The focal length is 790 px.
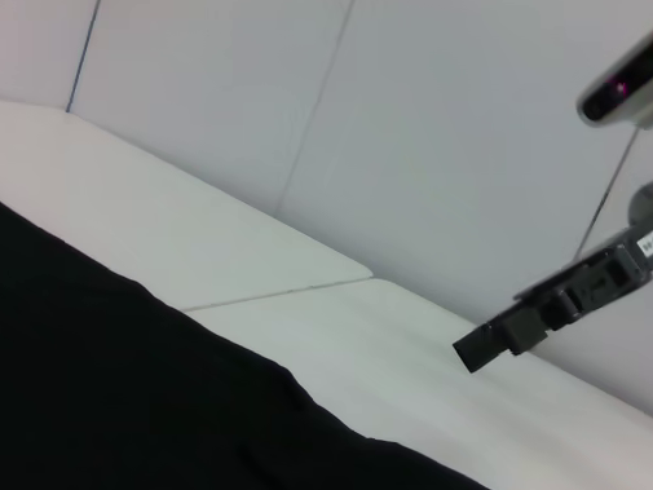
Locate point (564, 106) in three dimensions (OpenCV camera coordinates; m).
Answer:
(0.254, -0.148, 0.856)

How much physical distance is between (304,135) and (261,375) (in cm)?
50.5

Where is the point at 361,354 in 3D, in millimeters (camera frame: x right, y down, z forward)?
(30, 94, 675)

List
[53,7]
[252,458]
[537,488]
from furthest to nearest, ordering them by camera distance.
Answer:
[53,7]
[537,488]
[252,458]

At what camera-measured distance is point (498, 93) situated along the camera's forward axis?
88.6 cm

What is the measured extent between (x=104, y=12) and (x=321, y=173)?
0.40m

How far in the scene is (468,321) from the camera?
2.977 ft

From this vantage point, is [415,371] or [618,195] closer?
[415,371]

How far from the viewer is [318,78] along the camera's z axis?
979 mm

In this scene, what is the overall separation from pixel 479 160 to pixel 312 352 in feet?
1.22

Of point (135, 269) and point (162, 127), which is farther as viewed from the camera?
point (162, 127)

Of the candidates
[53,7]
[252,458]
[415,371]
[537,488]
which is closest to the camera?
[252,458]

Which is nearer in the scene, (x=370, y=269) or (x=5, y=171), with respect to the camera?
(x=5, y=171)

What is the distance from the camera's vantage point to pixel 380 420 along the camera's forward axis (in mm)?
565

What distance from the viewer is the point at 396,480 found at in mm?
474

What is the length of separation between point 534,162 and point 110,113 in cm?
59.4

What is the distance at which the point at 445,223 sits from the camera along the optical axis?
0.93m

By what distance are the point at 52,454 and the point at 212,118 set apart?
72.1cm

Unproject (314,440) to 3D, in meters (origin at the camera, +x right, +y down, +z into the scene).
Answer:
(-0.007, 0.121, 0.488)

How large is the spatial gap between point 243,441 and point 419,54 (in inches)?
23.36

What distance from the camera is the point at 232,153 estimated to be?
1.04 meters

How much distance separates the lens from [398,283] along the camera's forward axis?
37.63 inches

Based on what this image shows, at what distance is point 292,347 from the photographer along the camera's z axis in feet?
2.08
